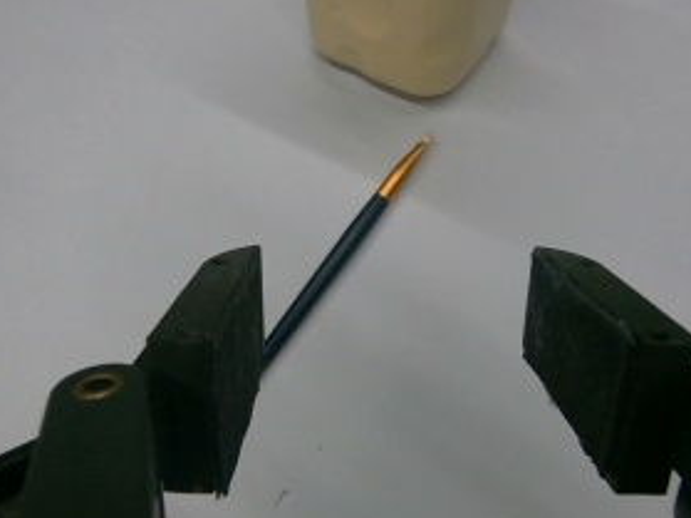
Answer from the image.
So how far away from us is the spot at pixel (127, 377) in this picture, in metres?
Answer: Roughly 0.068 metres from the viewpoint.
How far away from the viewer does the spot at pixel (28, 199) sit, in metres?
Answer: It's 0.229 metres away.
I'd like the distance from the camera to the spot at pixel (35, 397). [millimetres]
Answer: Close to 186 millimetres.
